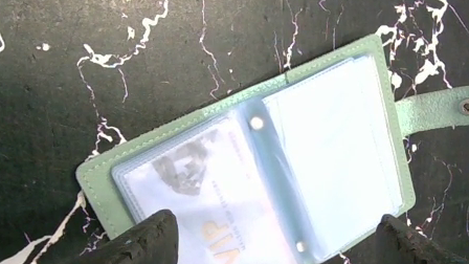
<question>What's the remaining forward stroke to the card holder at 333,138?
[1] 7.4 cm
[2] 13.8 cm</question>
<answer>1</answer>
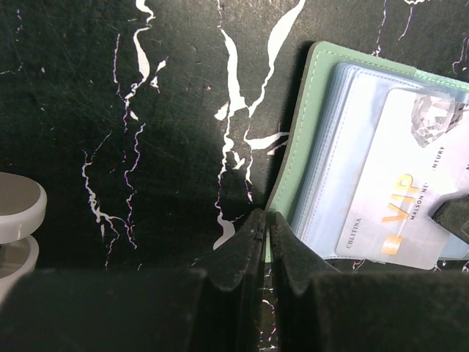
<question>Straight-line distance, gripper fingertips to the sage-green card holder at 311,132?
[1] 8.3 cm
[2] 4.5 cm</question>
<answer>2</answer>
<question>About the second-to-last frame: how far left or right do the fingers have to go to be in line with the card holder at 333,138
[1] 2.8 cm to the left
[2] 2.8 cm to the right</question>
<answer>2</answer>
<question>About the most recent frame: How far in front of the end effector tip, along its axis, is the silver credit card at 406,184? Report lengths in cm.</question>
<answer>1.2 cm</answer>
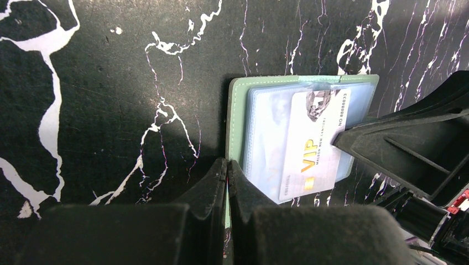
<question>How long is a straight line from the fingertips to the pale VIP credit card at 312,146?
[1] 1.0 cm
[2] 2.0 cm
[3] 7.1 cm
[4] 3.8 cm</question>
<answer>3</answer>
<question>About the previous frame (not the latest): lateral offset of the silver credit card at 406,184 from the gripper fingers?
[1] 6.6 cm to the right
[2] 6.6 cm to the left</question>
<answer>1</answer>
